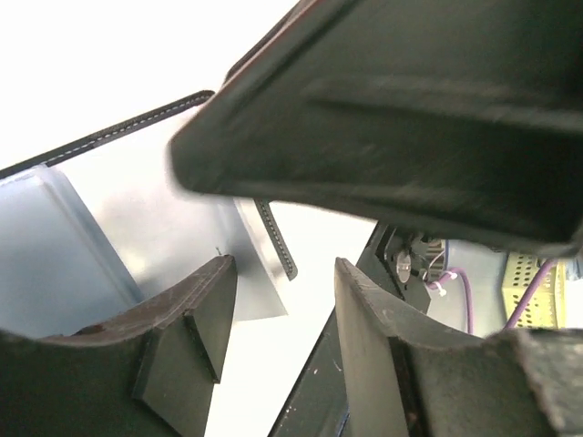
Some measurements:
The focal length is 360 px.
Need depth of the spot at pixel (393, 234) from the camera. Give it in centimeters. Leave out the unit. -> 32.6
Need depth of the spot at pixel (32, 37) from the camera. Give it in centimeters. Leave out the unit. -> 12.8
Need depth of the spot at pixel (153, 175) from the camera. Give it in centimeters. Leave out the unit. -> 15.3
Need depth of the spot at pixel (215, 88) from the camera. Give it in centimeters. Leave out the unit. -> 18.9
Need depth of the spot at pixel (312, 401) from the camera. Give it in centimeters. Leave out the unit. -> 24.3
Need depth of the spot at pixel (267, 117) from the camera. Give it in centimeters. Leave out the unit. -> 6.6
